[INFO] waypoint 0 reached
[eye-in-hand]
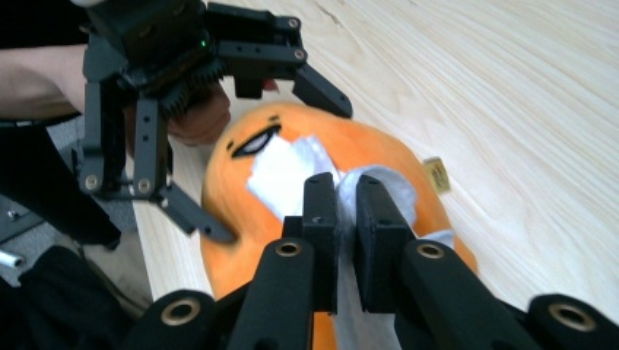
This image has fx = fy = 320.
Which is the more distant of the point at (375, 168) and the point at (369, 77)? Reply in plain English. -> I'd go with the point at (369, 77).
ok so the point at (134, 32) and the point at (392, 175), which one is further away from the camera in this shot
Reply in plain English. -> The point at (134, 32) lies farther out.
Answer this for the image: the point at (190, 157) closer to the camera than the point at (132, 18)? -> no
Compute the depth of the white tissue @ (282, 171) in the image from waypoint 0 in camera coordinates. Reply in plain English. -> It's roughly 0.127 m from the lens.
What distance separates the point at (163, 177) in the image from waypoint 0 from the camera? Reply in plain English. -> Somewhere near 0.150 m.
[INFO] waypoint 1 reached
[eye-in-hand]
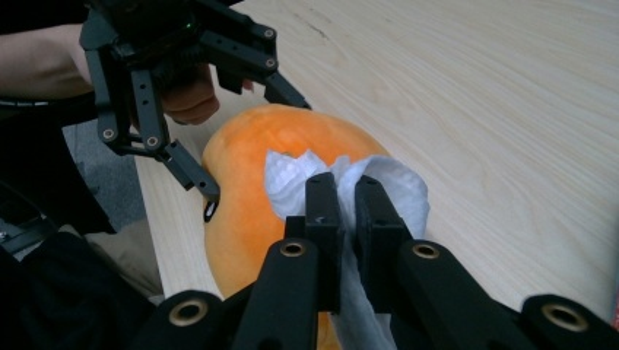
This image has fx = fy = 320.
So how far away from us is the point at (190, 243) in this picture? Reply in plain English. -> Its depth is about 0.245 m.
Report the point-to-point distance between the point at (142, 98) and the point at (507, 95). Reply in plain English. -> My estimate is 0.298 m.
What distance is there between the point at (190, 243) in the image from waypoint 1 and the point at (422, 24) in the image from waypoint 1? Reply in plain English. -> Best guess: 0.363 m.
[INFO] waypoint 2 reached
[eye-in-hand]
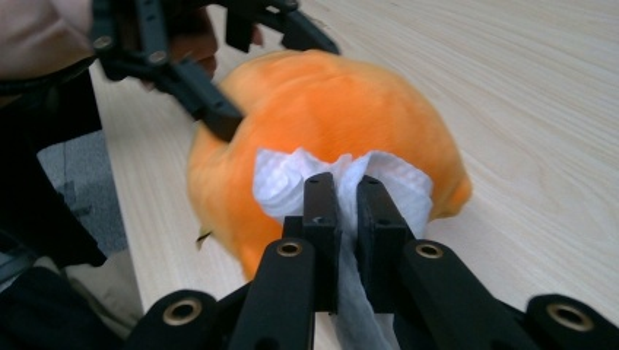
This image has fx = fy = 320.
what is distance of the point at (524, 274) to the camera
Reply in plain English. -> Close to 0.161 m.
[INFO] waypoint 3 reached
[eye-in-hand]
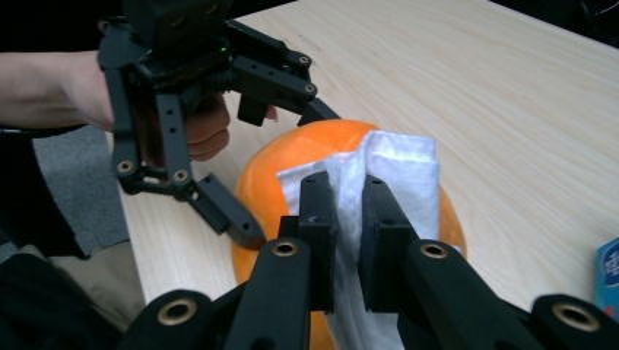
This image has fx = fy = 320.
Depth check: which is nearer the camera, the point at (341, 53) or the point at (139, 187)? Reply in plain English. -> The point at (139, 187), it seems.
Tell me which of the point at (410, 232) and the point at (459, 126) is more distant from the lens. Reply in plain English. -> It would be the point at (459, 126).
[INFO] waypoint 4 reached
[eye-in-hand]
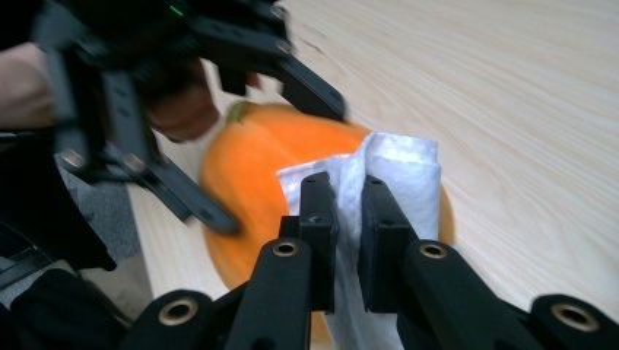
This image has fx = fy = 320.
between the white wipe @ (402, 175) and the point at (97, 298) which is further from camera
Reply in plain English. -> My answer is the point at (97, 298).
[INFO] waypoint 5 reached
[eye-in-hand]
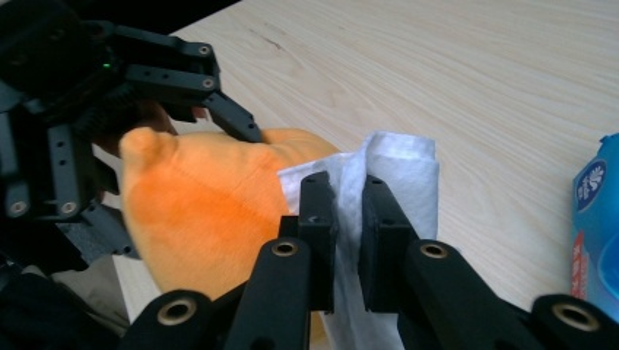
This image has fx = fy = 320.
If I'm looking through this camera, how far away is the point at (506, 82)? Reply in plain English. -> That's 0.293 m.
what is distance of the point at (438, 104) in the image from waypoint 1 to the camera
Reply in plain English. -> Somewhere near 0.297 m.
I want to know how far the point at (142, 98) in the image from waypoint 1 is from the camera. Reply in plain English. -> Its depth is about 0.173 m.
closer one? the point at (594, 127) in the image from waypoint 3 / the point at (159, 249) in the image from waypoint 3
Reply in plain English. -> The nearer one is the point at (159, 249) in the image from waypoint 3.
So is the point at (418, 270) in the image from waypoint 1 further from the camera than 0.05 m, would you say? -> yes
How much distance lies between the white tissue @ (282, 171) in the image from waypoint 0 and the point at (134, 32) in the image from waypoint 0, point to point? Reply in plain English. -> Somewhere around 0.092 m.
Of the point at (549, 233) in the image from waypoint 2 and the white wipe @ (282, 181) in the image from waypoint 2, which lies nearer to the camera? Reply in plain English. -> The white wipe @ (282, 181) in the image from waypoint 2 is closest.
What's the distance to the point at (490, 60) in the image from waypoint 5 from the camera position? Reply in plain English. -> Approximately 0.317 m.
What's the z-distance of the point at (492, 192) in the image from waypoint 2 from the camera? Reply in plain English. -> 0.193 m or so.
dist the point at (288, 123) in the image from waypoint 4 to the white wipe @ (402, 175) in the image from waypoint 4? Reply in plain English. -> Roughly 0.053 m.
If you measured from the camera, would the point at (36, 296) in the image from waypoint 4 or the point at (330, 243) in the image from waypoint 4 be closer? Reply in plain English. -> The point at (330, 243) in the image from waypoint 4 sits closer.
